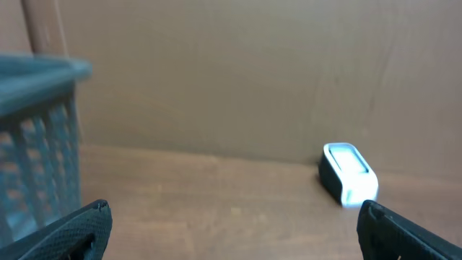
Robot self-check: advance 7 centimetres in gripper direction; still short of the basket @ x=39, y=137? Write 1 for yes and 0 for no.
1
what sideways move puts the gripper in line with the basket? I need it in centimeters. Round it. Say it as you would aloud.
left eighteen centimetres
